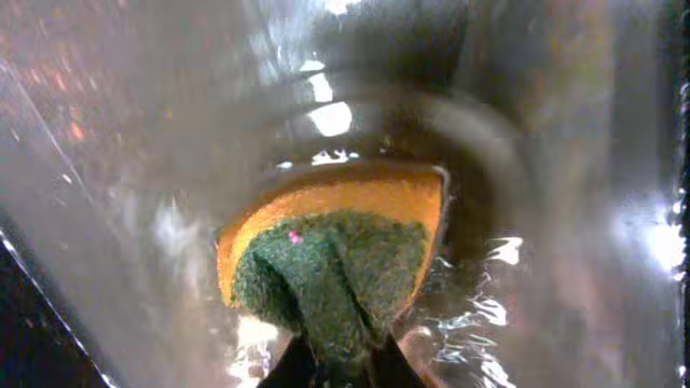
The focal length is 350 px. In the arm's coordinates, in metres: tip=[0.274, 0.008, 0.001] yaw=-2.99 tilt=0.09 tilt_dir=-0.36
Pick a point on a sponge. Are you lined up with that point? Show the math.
Sponge: at (335, 259)
Where the gripper would land: (341, 314)
Offset right in the picture ~ -0.001 m
Offset up in the picture ~ 0.029 m
Picture right, in the arm's axes = (cos(yaw), sin(yaw)) = (cos(-2.99), sin(-2.99)) = (-0.989, -0.151)
Picture up, in the arm's axes = (-sin(yaw), cos(yaw)) = (0.151, -0.989)
Move = offset right * picture right + offset up * picture up = -0.001 * (-0.989, -0.151) + 0.029 * (0.151, -0.989) = (0.005, -0.029) m
Goal = tip + move = (0.274, 0.008) + (0.005, -0.029) = (0.279, -0.021) m
Length of the move = sqrt(0.005**2 + (-0.029)**2) = 0.029 m
Lined up (within 0.02 m)? 0.029 >= 0.02, so no
